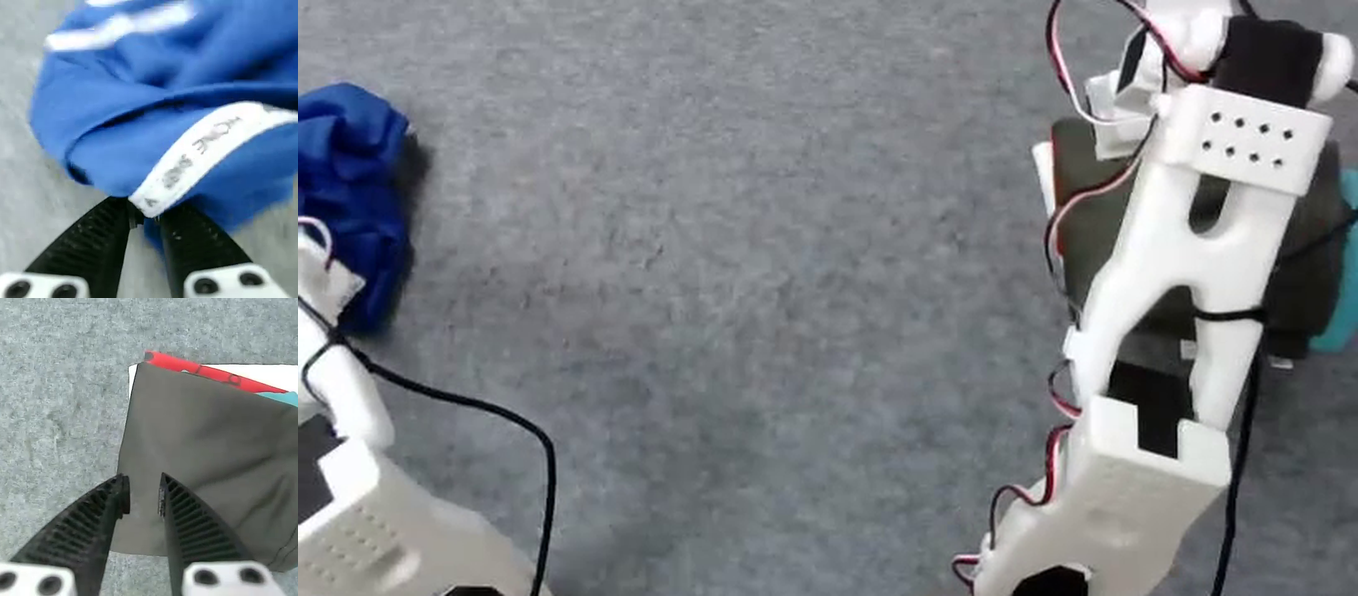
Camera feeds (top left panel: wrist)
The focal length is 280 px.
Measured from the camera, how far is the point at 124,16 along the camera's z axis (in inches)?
4.74

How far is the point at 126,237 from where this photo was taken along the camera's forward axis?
0.358 ft

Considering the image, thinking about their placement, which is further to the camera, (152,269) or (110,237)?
(152,269)

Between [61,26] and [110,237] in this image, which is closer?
[110,237]

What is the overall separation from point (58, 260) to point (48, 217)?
47 mm

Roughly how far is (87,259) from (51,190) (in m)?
0.051

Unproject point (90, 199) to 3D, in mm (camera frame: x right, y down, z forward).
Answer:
(-26, 22, 127)

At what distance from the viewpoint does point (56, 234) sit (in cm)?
12.8

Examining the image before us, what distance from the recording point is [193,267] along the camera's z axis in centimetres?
8.1

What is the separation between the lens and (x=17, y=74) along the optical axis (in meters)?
0.125

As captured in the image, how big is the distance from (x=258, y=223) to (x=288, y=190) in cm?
2.0

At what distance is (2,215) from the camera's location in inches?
4.98

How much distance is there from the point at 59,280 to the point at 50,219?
58mm

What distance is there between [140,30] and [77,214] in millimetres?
85

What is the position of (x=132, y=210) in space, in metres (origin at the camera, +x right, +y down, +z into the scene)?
(-0.007, 0.025, 0.114)

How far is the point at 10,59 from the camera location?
0.408ft

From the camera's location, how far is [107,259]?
0.086 m

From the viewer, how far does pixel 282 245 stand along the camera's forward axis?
0.428 ft

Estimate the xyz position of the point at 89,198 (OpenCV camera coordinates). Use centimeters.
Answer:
(-2.6, 2.2, 12.7)

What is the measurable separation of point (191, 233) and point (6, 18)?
118 millimetres

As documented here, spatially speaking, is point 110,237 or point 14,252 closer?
point 110,237
